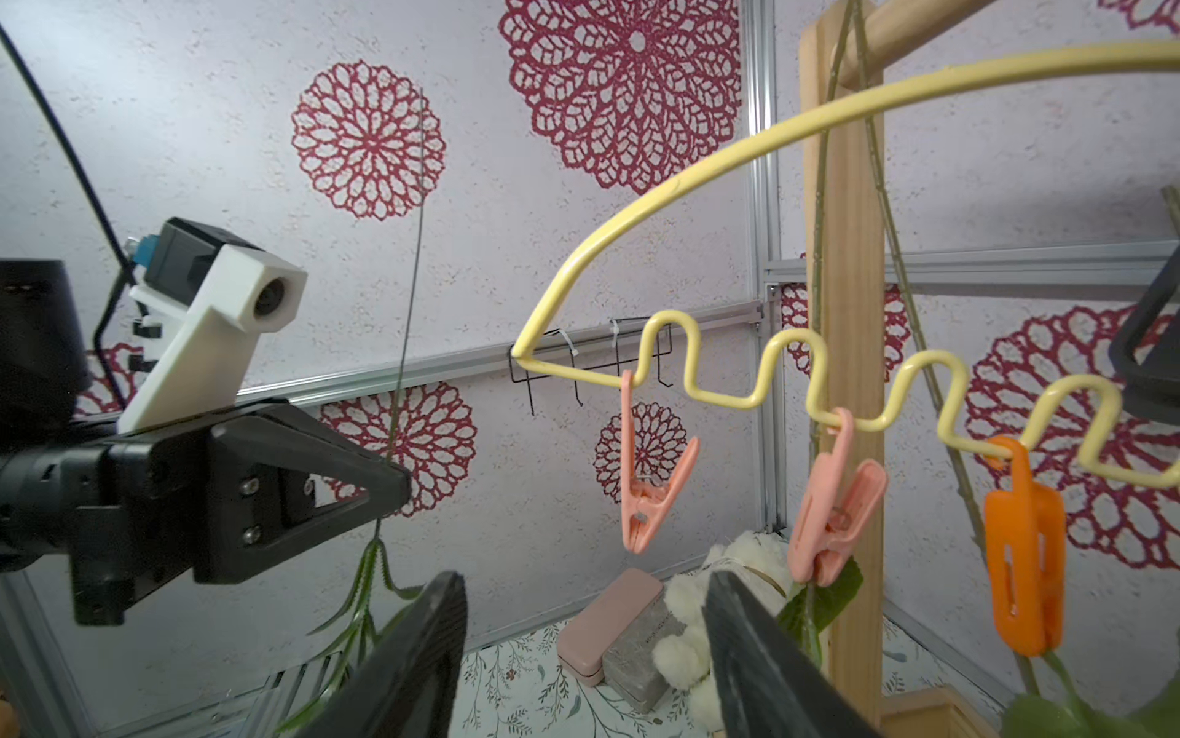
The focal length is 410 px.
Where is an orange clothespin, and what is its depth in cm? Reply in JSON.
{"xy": [1022, 513], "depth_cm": 15.2}
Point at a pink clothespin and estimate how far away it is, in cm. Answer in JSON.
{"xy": [829, 526], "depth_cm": 17.3}
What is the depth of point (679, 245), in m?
0.647
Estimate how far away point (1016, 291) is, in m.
0.392
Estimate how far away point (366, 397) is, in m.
0.555
